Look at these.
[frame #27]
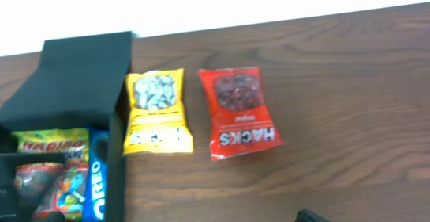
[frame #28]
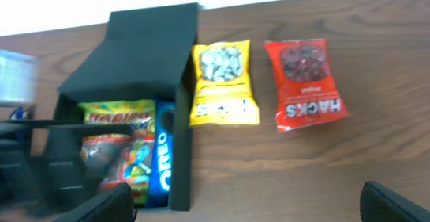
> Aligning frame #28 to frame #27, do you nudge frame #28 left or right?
left
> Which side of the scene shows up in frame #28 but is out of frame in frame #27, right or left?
left
